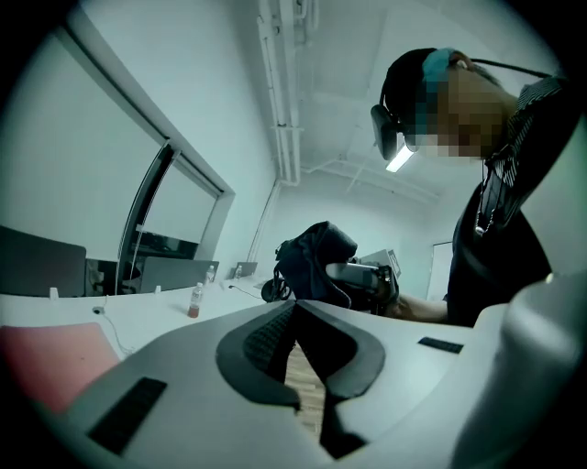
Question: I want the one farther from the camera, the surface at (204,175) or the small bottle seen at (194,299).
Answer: the surface at (204,175)

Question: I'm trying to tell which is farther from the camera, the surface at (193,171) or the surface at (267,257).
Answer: the surface at (267,257)

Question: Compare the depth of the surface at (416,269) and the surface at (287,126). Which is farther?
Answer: the surface at (416,269)

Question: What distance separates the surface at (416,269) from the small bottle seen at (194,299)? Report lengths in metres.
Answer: 3.83m

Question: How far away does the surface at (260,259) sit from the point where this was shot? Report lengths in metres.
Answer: 2.49m

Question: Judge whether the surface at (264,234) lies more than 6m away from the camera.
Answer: nope

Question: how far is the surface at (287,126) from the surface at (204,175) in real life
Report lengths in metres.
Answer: 1.15m

